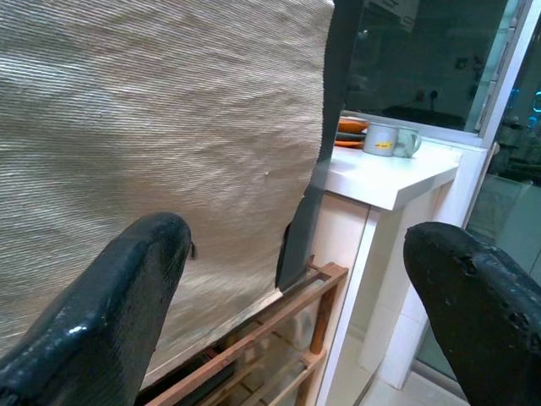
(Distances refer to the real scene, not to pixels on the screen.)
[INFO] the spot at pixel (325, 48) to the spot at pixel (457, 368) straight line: 35.7 cm
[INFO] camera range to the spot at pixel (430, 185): 75.8 cm
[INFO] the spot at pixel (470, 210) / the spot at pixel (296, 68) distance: 86.7 cm
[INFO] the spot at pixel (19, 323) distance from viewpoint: 19.8 cm
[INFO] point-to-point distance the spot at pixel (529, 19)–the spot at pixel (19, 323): 112.8 cm
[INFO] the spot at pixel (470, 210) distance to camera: 96.8 cm
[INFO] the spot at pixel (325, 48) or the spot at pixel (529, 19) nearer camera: the spot at pixel (325, 48)
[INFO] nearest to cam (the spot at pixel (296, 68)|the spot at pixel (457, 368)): the spot at pixel (457, 368)
